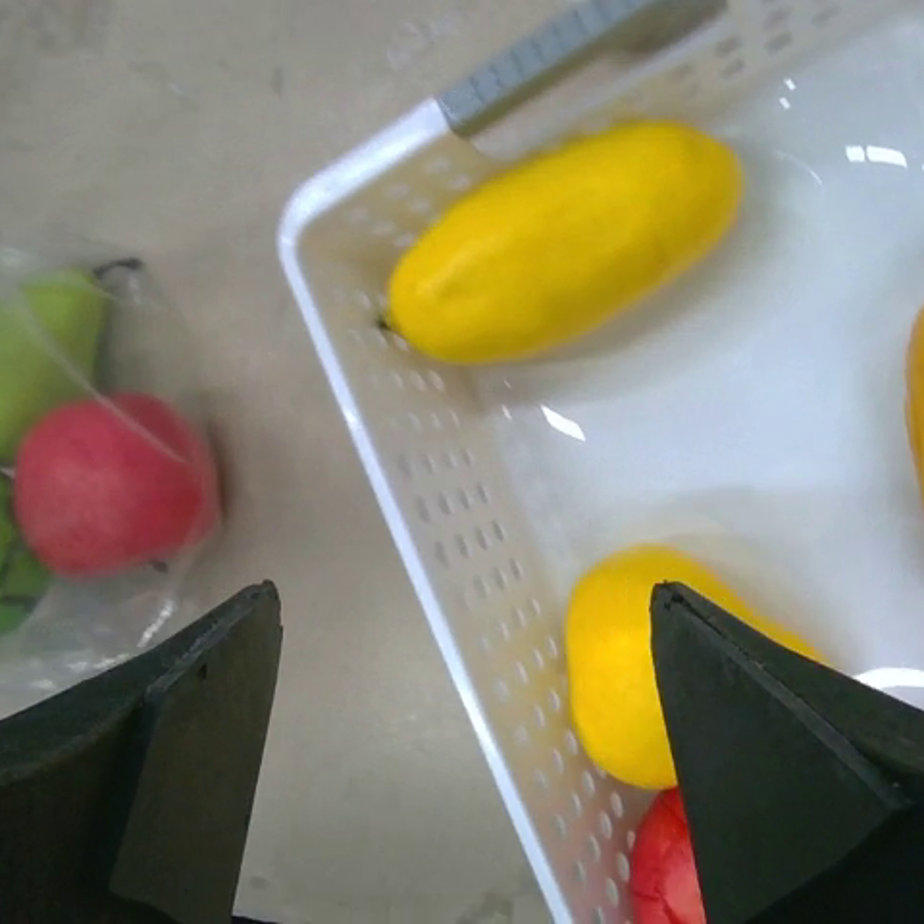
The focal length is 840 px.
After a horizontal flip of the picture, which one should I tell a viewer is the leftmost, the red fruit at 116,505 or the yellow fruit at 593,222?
The yellow fruit.

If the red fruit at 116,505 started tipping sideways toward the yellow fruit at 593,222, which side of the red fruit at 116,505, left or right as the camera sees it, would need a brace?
Right.

